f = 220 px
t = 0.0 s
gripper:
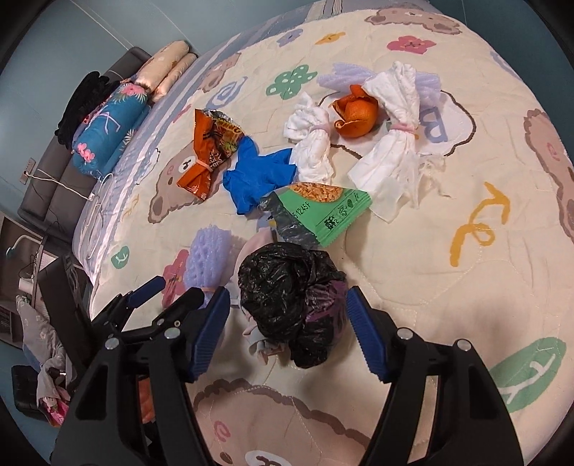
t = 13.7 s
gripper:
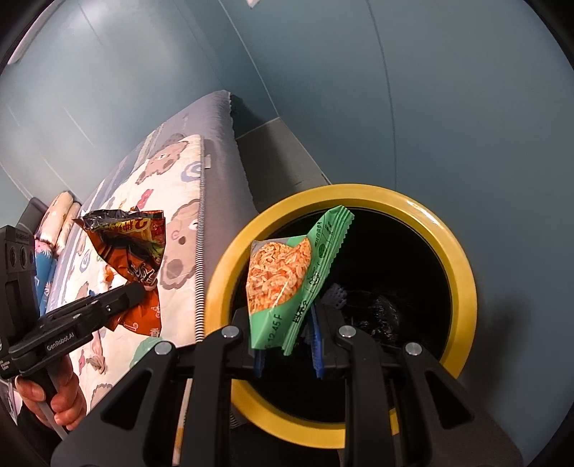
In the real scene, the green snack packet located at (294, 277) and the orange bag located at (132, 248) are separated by one hundred thirty-four millimetres, point to point.
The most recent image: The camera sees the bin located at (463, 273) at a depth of one hundred fifty-one millimetres.
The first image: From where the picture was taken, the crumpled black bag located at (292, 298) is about one hundred twenty millimetres away.
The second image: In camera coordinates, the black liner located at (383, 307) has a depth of three hundred sixty-seven millimetres.
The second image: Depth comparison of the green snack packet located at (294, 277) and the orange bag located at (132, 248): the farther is the orange bag.
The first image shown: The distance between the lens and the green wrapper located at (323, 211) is one hundred forty-two millimetres.
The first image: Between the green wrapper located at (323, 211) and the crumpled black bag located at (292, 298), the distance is fifty-eight millimetres.
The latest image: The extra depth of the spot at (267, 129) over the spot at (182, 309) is one thousand three hundred five millimetres.
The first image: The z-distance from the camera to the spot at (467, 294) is one hundred eleven millimetres.
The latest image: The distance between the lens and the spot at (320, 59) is three hundred seventy-two millimetres.
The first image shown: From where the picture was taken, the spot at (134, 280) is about three hundred fourteen millimetres away.
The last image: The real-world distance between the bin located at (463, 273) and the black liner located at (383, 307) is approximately two hundred forty millimetres.
